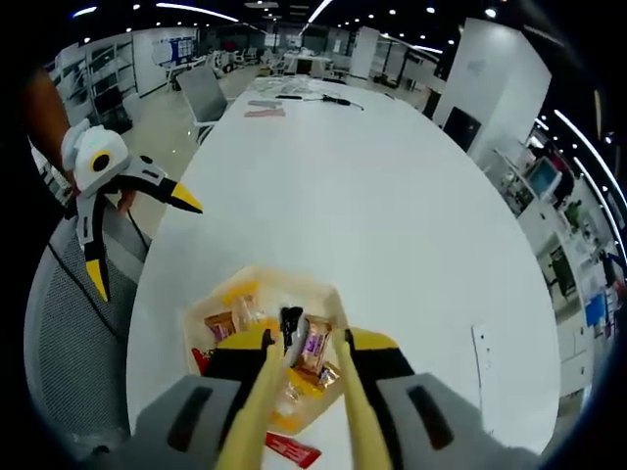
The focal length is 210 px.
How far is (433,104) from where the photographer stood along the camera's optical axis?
7.434 ft

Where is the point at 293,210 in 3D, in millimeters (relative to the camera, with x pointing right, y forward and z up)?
(-29, 371, 54)

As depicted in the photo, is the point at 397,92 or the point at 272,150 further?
the point at 397,92

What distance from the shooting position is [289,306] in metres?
0.260

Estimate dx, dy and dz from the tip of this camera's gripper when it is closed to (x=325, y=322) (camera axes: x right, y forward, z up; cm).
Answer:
(0.9, 11.6, -4.9)

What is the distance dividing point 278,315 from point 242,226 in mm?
164

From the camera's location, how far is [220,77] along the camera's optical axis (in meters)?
3.949

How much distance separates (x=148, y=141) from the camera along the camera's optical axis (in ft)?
6.650

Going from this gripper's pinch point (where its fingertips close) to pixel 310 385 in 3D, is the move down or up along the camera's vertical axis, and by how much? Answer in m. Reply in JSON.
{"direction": "down", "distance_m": 0.106}

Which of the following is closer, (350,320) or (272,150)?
(350,320)

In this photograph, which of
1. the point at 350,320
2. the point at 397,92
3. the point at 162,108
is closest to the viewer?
the point at 350,320

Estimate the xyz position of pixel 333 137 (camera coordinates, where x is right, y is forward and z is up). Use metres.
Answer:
(0.073, 0.570, 0.312)

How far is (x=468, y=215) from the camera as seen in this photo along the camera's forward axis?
460mm

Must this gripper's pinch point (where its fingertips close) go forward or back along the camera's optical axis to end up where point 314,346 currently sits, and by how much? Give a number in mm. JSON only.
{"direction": "forward", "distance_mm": 89}

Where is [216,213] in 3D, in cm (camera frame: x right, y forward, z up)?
(-16.8, 34.3, 4.7)

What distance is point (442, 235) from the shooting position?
39.2 cm

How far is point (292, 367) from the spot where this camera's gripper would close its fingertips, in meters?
0.126

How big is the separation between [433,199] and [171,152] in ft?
8.494

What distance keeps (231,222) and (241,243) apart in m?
0.048

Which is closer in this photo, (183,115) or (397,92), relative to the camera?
(183,115)

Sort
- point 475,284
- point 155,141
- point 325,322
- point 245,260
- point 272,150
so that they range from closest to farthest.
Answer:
point 325,322 < point 245,260 < point 475,284 < point 272,150 < point 155,141

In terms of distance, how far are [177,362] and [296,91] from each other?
1109mm

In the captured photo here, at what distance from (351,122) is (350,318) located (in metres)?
0.691

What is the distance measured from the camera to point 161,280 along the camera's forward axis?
0.836 ft

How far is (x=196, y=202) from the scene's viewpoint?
0.236m

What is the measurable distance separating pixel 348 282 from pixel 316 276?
0.048 meters

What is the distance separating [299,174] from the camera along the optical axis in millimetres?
434
